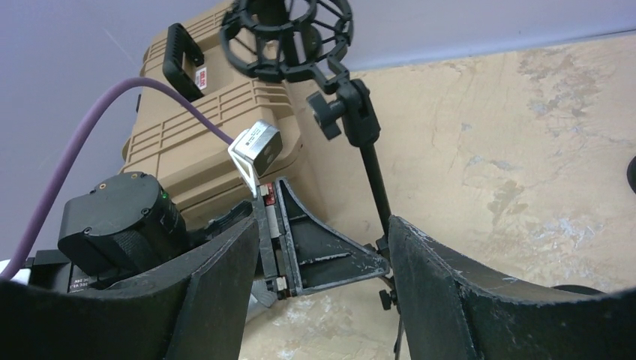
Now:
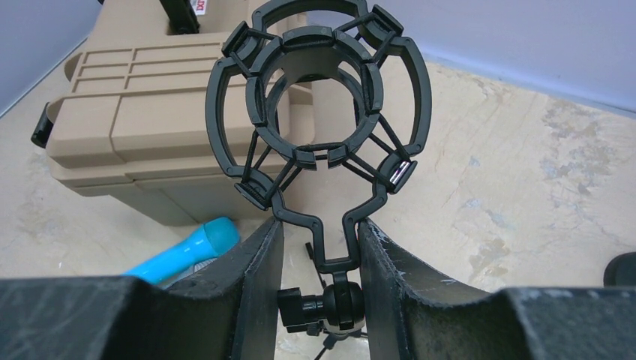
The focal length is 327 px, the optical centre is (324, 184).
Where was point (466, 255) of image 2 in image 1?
[483, 204]
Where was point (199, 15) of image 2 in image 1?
[202, 89]
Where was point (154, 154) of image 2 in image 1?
[189, 185]
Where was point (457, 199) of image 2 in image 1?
[460, 161]
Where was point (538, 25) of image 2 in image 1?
out of view
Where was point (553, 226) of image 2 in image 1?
[559, 152]
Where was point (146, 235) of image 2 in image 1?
hidden
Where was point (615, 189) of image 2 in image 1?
[610, 101]
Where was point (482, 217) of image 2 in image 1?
[488, 168]
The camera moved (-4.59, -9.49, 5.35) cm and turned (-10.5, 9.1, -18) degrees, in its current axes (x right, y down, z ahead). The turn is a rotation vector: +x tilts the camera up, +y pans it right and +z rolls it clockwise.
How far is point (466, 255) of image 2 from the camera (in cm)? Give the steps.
Same point in image 1: (483, 204)
Lens distortion: small
Without the rotation = (483, 204) rotated by (10.5, -9.1, 18) degrees = (419, 183)
Parallax in y = 183 − 255 = -72 px
Pixels from centre = 183 − 184 = -1 px
Depth = (focal length × move down − pixels from centre × move ahead) ÷ parallax = (327 × (-9.49) − (-1) × 5.35) ÷ (-72) = (-3103.23 − (-5.35)) ÷ (-72) = -3097.88 ÷ (-72) = 43.0 cm
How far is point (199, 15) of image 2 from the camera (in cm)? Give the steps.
Same point in image 1: (202, 89)
Lens distortion: small
Without the rotation = (202, 89) rotated by (10.5, -9.1, 18) degrees = (178, -38)
Parallax in y = -38 − 15 = -53 px
Pixels from centre = -38 − 184 = -222 px
Depth = (focal length × move down − pixels from centre × move ahead) ÷ parallax = (327 × (-9.49) − (-222) × 5.35) ÷ (-53) = (-3103.23 − (-1187.7)) ÷ (-53) = -1915.53 ÷ (-53) = 36.1 cm
